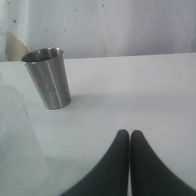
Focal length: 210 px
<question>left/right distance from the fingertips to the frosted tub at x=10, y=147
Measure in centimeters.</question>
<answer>13.8 to the left</answer>
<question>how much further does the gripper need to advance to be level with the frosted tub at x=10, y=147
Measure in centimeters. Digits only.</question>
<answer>11.8</answer>
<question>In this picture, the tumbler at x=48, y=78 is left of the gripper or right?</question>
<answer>left</answer>
